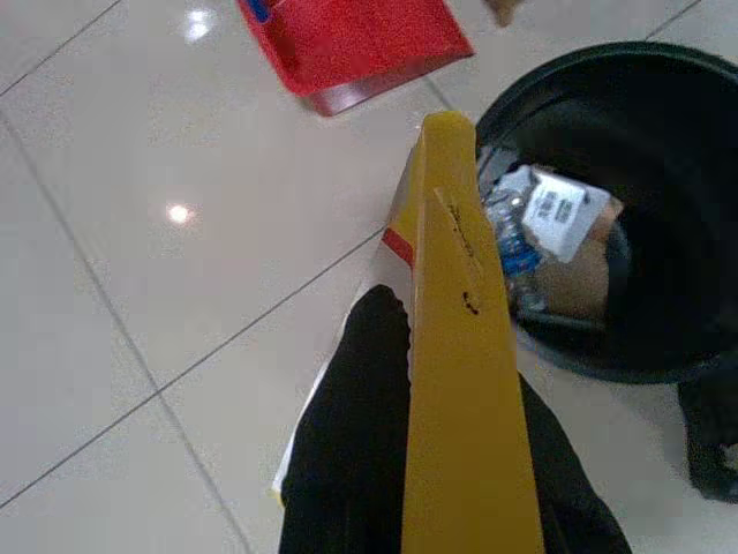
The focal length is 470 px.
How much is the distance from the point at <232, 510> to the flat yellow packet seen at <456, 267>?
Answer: 62.1 centimeters
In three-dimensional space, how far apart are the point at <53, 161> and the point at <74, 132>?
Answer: 5.2 centimeters
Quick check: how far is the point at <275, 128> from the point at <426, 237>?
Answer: 58.6 centimeters
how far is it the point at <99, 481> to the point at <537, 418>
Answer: 71.6 centimeters
